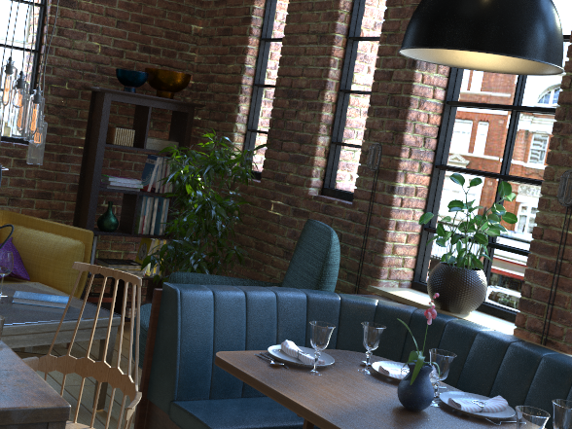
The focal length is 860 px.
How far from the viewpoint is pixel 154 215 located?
6.02 metres

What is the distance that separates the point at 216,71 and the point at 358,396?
11.6ft

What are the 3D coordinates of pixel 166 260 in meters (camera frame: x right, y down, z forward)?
(-0.77, 0.29, 5.47)

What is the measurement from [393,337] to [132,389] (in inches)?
62.5

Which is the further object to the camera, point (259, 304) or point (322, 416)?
point (259, 304)

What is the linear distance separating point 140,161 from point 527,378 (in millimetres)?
3533

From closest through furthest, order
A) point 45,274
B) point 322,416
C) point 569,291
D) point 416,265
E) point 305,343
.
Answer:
1. point 322,416
2. point 569,291
3. point 305,343
4. point 416,265
5. point 45,274

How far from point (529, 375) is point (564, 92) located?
121 cm

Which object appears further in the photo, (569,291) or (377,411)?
(569,291)

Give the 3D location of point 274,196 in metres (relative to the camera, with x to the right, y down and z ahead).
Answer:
(-0.07, -0.11, 5.40)

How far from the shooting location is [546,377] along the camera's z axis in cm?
349

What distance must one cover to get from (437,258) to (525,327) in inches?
35.5

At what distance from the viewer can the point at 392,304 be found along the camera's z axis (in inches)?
162

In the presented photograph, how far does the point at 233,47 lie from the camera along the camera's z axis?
234 inches

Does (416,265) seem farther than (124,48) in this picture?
No

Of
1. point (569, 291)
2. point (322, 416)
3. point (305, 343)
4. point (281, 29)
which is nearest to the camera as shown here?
point (322, 416)

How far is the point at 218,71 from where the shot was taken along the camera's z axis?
6061 mm

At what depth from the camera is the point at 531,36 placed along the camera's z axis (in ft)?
8.55

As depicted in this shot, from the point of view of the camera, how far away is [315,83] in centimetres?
515

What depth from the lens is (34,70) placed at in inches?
227

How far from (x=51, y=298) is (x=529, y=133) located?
2.52m

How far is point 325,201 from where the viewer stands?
16.4 ft

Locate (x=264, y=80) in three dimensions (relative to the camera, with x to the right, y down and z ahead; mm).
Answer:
(-154, -913, 5841)
